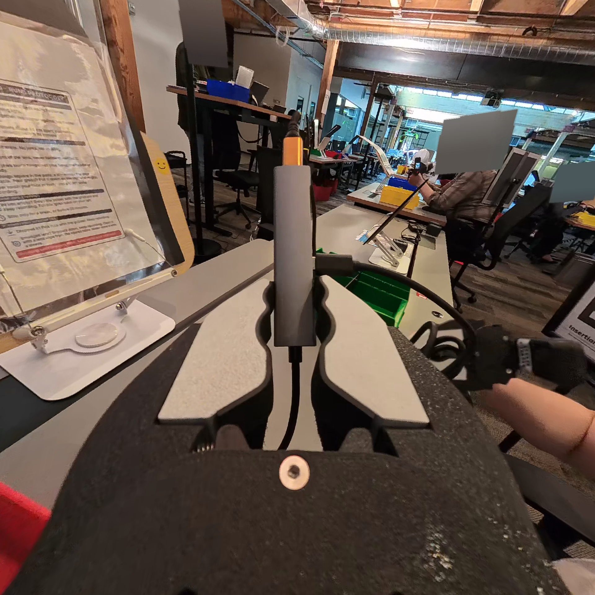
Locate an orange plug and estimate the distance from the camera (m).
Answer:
(292, 154), 0.149 m

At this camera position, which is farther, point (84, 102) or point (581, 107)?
point (581, 107)

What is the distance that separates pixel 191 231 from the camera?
266.3 centimetres

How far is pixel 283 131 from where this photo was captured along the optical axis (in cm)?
326.9

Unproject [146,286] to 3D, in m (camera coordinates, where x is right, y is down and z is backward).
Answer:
(-0.241, -0.018, -0.398)

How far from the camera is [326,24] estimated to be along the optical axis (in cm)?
474.3

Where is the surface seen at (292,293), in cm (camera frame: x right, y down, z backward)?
(-0.3, -0.2, -12.9)

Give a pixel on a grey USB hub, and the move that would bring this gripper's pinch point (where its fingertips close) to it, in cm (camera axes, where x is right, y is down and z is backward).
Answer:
[293,244], offset (-0.1, -2.0, 1.0)

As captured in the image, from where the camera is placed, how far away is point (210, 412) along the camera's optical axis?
64 millimetres

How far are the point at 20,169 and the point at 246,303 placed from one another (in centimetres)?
36.5

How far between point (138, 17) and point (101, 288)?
565.5 centimetres

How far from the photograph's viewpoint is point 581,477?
117.6 centimetres

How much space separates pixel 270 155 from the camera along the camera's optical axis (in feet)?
4.790

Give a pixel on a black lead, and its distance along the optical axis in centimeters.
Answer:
(294, 386), 14.1 centimeters

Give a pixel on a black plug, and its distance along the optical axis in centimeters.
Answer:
[333,264], 13.6 centimeters

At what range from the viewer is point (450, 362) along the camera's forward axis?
12.59 inches

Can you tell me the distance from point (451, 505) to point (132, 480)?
6.2 centimetres

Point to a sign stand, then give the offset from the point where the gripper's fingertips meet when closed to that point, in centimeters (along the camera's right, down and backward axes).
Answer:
(71, 180), offset (-28.7, -14.0, -17.3)

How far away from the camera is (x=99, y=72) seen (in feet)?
1.073

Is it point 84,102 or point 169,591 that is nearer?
point 169,591

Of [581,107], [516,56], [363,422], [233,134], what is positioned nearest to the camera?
[363,422]

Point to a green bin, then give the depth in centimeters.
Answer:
(376,293), 72.4 centimeters

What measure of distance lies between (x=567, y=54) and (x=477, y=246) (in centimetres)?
460.7
